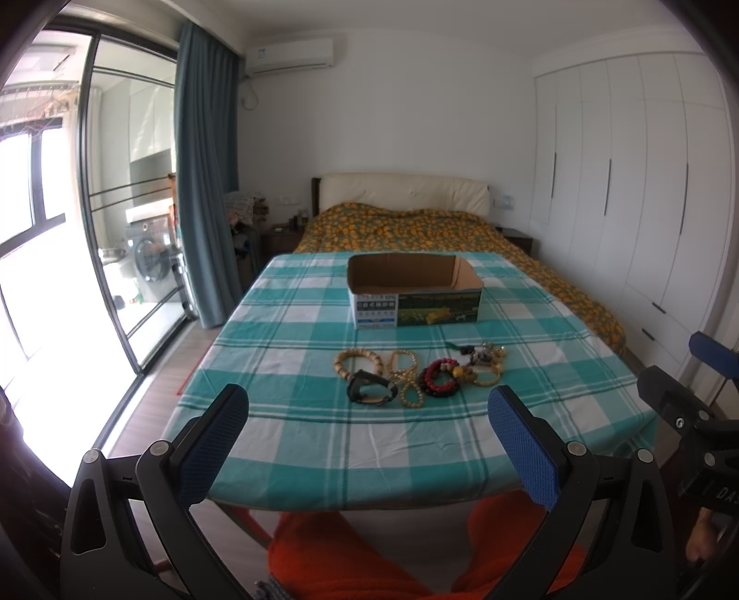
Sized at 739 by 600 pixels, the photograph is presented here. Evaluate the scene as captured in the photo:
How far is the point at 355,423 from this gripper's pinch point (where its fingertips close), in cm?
27.5

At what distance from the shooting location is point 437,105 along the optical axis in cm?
222.0

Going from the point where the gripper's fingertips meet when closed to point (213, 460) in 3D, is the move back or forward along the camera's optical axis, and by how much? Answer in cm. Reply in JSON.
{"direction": "back", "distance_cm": 5.4}

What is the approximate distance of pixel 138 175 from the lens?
74.56 inches

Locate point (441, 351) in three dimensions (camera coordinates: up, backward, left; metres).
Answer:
(-0.085, -0.519, -0.140)

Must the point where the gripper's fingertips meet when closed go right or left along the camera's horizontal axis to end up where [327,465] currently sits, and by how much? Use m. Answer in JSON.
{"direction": "left", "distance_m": 0.048}

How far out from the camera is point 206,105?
1401 millimetres

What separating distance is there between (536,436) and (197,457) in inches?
4.23

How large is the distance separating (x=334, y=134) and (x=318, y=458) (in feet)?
8.982

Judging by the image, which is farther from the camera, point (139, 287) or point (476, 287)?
point (139, 287)

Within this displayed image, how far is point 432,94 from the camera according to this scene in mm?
2166

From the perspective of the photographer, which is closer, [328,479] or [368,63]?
[328,479]

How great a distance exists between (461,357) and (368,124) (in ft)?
8.441

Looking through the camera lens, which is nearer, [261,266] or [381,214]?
[381,214]

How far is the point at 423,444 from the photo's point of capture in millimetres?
337

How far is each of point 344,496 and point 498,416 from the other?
25.7 cm

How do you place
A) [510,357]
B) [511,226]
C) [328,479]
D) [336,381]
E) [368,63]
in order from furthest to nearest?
[511,226]
[368,63]
[510,357]
[336,381]
[328,479]

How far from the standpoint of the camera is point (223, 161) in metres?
2.186

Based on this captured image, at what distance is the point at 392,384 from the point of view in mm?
382

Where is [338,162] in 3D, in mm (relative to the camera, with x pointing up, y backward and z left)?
(1375, -2480, 268)

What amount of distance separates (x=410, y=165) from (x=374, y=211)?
659 millimetres

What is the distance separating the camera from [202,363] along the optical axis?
18.54 inches

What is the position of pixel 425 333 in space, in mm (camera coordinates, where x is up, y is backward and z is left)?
(-56, -574, -120)

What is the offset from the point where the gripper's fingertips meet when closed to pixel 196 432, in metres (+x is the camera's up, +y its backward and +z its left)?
(-0.006, 0.057, 0.055)

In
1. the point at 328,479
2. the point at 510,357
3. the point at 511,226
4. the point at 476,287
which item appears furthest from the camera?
the point at 511,226

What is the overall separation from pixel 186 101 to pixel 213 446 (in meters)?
2.156

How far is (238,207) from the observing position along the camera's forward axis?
227.5cm
